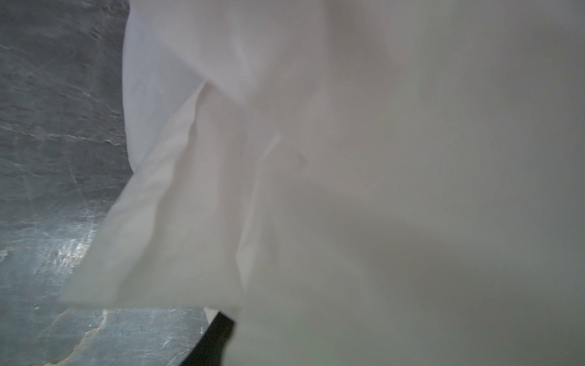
Depth to point (x=69, y=6), please. 3.7 inches
Tell me how far into the scene point (x=36, y=140) sits, measured from the camera. 3.9 inches
How far is point (x=121, y=322) from where the picture was taken? 5.2 inches
Is the separation between point (x=132, y=349) and the camera under 3 inches? no
How much distance separates the camera from point (x=59, y=250)? 4.4 inches
How far from point (x=132, y=349) is point (x=69, y=6)? 6.8 inches
Tell me the distance from the viewpoint to point (x=120, y=189). 4.6 inches
What's the distance to point (x=91, y=286) from the camera position? 4.7 inches
